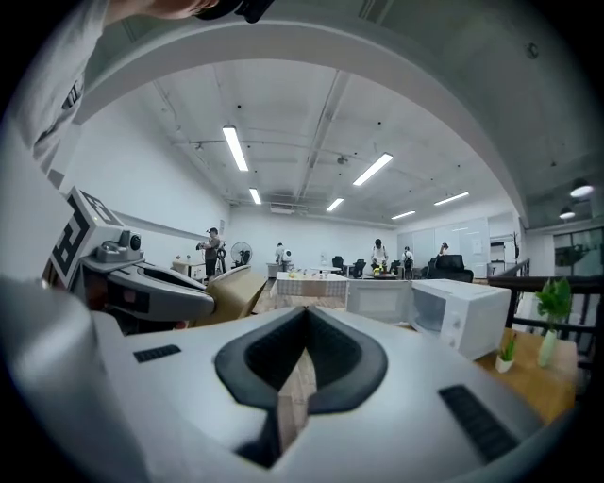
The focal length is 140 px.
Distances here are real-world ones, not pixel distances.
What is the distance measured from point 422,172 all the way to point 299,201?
169.77 inches

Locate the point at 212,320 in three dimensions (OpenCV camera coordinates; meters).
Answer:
(-0.096, 0.086, 0.118)

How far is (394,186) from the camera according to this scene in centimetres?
425.2

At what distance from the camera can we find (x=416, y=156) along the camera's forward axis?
2738 mm

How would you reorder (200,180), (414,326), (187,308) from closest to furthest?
(187,308)
(414,326)
(200,180)

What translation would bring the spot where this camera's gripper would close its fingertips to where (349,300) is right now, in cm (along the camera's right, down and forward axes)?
(23.7, 29.1, 60.7)

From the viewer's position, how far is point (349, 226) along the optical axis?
5944 millimetres

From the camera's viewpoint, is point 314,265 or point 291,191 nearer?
point 291,191

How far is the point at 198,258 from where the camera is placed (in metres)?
3.613

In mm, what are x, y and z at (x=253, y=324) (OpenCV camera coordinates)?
(-31, 51, 71)

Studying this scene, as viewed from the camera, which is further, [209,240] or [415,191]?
[415,191]

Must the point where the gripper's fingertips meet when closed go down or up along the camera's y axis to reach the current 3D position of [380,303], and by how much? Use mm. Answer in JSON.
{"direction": "down", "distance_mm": 311}

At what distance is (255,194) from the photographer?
4.068 metres

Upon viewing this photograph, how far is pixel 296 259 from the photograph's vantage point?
558.3cm

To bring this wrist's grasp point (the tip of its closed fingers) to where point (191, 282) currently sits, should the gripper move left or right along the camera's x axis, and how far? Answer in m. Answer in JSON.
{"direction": "left", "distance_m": 0.133}

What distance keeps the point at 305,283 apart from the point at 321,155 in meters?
2.965

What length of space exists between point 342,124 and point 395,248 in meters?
5.646

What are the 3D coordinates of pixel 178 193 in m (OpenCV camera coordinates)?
(-2.994, -1.000, 2.607)

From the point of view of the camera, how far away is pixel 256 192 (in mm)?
3926

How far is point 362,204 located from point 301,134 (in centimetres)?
430.1

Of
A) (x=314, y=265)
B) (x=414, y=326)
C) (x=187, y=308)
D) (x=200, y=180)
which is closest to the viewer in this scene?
(x=187, y=308)

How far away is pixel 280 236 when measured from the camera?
559.2 cm

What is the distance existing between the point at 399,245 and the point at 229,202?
24.781 feet

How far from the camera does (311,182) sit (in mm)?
4508

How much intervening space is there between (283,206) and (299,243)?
162.8cm

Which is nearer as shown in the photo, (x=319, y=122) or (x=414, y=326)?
(x=414, y=326)

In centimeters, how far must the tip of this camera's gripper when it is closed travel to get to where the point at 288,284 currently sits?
200.4
